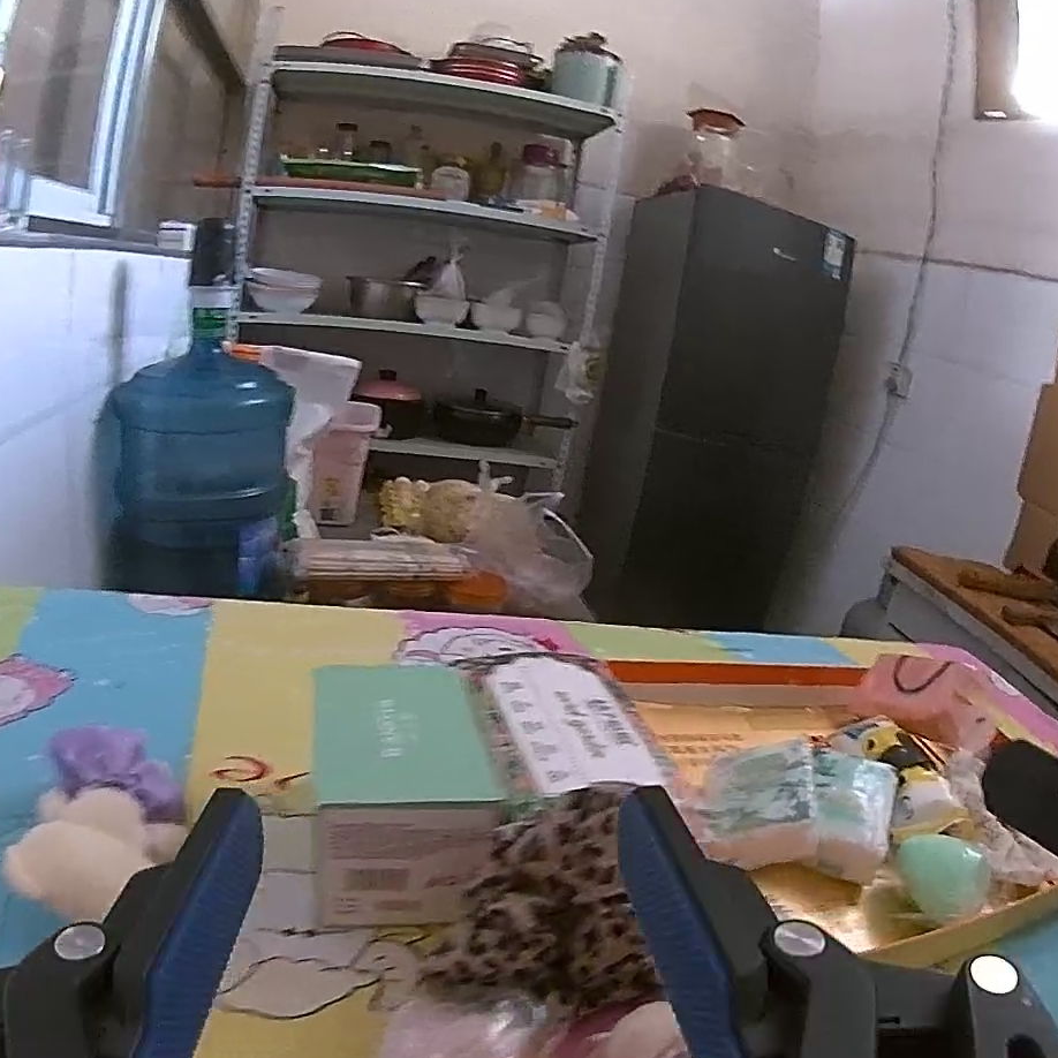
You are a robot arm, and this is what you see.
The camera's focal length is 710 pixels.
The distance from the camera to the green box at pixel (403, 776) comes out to 23.9 centimeters.
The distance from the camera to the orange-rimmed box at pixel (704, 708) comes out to 42.5 centimeters.
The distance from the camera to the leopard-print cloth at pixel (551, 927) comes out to 20.9 centimeters.
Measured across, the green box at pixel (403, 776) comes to 6.3 centimeters.
